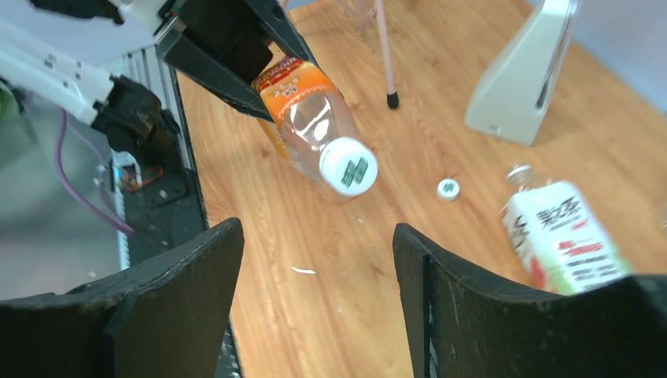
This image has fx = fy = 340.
- with the gripper stationary, does the white cap at pixel (348, 161) need to move left to line up with it? Answer yes or no.
- Yes.
- How should the label at pixel (565, 248) be displaced, using the camera's left/right, up/down and forward/back directions, so that it sits where the white cap at pixel (348, 161) is? (in millimetres) A rough figure will do.
- Left 246 millimetres, up 81 millimetres and back 175 millimetres.
